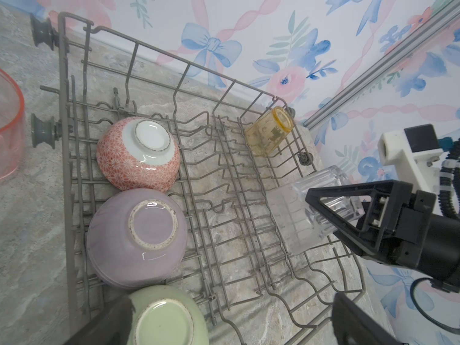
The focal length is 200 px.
(1) Please identify whether the amber tumbler or the green bowl @ <166, 329> is farther from the gripper's fingertips.
Solution: the amber tumbler
(2) quick one: does the amber tumbler move right or left to get to the pink bowl @ <137, 154>?
Solution: left
(3) To end up at the pink bowl @ <137, 154>, does the amber tumbler have to move farther from the camera or closer to it?
Solution: closer
(4) Looking at the picture, is the green bowl @ <166, 329> down or up from the pink bowl @ <137, 154>? Just say which.
Solution: down
